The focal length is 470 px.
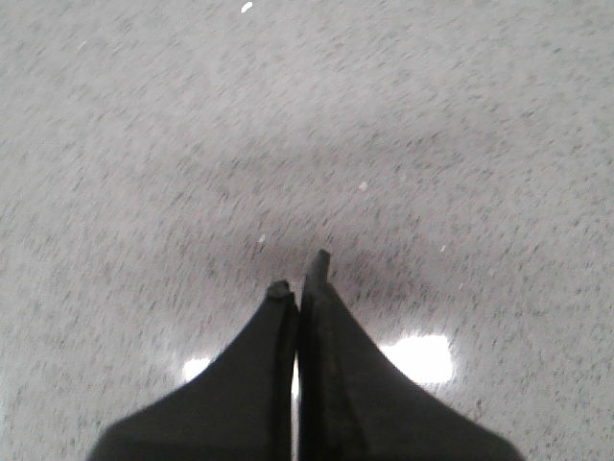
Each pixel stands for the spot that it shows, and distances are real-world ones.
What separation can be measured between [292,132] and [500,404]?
8.13 inches

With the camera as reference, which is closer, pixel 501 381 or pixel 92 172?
pixel 501 381

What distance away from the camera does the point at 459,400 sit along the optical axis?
0.907ft

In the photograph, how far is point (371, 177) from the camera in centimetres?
30.0

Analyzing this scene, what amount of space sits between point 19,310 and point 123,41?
189 millimetres

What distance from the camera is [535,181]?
293mm

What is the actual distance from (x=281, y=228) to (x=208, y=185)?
0.055m

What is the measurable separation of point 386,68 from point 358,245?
11.8 cm

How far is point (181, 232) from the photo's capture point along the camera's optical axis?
302mm

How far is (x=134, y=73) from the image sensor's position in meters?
0.321

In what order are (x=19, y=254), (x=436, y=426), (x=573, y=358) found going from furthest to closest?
(x=19, y=254) > (x=573, y=358) > (x=436, y=426)

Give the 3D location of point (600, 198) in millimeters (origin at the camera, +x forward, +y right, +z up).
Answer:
(289, 178, 7)

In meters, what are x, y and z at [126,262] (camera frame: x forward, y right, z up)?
(0.301, -0.116, -0.034)

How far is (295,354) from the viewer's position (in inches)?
4.24

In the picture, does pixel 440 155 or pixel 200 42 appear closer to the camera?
pixel 440 155

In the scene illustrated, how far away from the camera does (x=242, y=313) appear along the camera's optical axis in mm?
292

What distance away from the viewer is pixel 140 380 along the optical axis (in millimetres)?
289

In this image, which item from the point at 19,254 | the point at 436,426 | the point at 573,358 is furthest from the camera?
the point at 19,254

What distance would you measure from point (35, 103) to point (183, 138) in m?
0.106

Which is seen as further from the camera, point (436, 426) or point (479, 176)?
point (479, 176)

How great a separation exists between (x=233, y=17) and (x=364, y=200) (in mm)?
153

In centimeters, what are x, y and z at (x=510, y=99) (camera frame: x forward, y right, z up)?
(30.2, 13.0, 7.0)

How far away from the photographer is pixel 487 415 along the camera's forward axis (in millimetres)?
274
